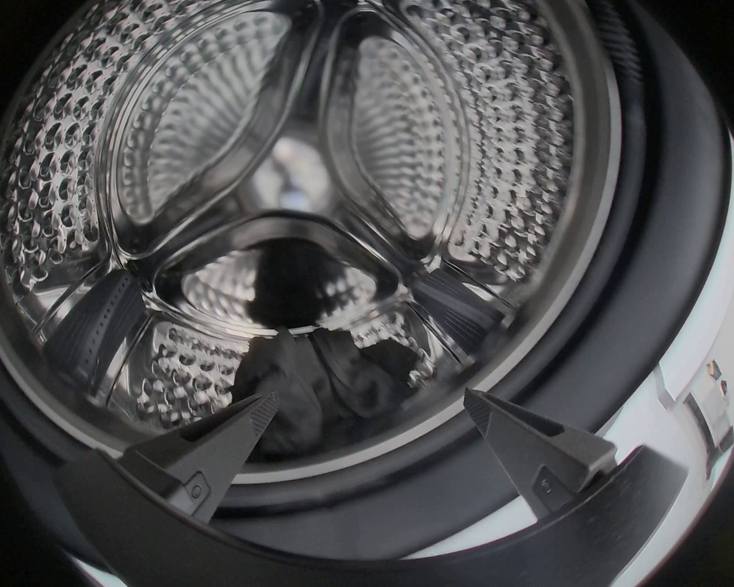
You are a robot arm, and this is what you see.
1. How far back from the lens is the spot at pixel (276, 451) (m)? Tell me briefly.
Looks like 0.112 m.
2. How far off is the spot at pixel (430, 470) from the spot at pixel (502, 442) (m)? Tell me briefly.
It comes to 0.069 m.
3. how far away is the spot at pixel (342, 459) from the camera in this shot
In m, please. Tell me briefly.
About 0.111 m from the camera.
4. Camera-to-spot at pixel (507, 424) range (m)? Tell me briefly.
It's 0.060 m away.
